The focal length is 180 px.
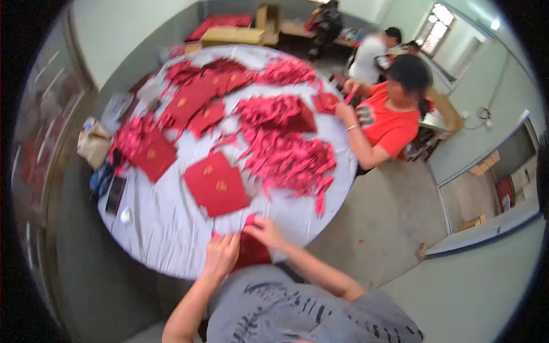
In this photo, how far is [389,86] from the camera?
0.700 meters

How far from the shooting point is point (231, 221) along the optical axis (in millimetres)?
521

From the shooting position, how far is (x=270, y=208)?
1.847 feet

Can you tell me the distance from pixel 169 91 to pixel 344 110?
34.63 inches

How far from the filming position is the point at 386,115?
726mm

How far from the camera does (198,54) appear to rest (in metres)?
0.899

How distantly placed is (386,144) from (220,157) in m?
0.723

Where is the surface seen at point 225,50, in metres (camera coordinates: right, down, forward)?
(-0.390, -0.850, 0.953)

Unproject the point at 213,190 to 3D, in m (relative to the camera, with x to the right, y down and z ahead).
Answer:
(-0.212, 0.051, 0.513)

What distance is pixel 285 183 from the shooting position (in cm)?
59.3

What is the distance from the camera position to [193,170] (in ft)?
1.771

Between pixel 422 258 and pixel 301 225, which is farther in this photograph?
pixel 422 258

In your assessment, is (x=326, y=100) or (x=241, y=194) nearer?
(x=241, y=194)

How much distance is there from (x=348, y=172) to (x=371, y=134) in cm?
22.8

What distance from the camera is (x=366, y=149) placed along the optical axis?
691 millimetres

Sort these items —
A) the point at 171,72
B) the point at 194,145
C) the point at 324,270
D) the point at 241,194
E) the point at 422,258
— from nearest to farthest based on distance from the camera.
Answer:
the point at 324,270, the point at 241,194, the point at 194,145, the point at 171,72, the point at 422,258

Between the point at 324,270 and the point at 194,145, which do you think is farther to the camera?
the point at 194,145

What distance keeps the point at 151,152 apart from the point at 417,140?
2357mm

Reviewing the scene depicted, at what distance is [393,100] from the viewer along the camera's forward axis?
0.708 metres

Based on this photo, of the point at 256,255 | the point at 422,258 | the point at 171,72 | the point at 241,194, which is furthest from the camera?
the point at 422,258

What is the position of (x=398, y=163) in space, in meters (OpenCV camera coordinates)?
(1.494, -0.131, 1.907)

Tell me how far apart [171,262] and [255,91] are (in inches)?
31.74

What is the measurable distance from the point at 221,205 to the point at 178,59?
1.062 metres
